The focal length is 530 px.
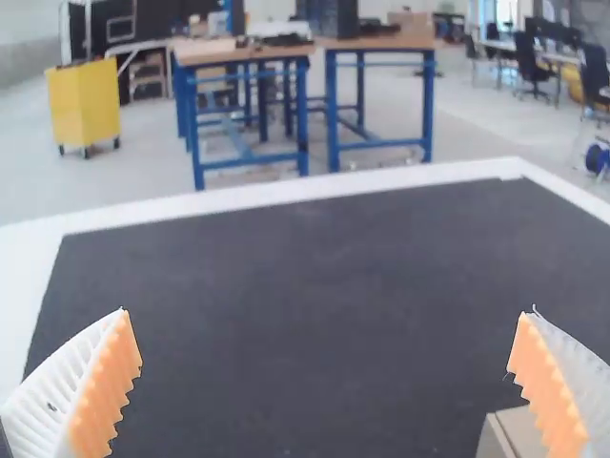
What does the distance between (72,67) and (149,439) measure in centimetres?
463.7

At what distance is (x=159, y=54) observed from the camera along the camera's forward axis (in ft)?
22.346

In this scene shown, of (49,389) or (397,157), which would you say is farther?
(397,157)

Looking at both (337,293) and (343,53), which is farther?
(343,53)

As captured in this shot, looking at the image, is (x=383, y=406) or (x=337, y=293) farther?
(x=337, y=293)

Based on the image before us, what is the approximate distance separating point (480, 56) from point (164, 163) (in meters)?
5.512

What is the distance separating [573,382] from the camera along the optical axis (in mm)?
96

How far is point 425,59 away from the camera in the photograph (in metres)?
3.451

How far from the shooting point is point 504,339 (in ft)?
1.925

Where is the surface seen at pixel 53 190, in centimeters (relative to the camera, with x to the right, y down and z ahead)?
(-209.5, -36.5, 348.6)

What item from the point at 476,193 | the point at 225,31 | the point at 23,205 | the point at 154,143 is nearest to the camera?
the point at 476,193

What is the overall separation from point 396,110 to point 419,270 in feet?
15.823

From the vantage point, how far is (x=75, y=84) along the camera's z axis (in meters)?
4.120

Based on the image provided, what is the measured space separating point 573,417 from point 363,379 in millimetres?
457

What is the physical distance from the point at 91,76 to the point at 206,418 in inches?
182.00

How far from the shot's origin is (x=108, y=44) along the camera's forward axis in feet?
21.324

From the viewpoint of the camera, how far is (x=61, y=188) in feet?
11.527

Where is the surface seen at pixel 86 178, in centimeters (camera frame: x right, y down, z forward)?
(-189.6, -46.3, 369.3)

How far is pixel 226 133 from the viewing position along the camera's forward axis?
449.7 centimetres

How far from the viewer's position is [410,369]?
0.544m

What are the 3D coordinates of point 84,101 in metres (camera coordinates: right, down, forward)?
(-2.264, -1.264, 4.230)

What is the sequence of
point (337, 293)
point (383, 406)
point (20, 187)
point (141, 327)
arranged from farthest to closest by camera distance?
1. point (20, 187)
2. point (337, 293)
3. point (141, 327)
4. point (383, 406)

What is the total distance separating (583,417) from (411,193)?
98.3 centimetres
